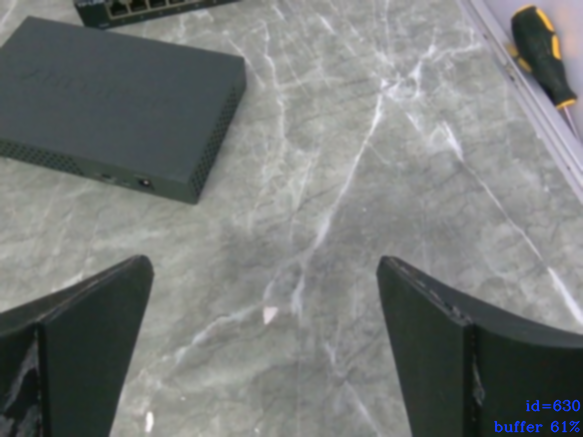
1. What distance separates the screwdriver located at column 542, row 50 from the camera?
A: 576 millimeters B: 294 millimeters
B
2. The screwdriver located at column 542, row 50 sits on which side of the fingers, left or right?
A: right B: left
A
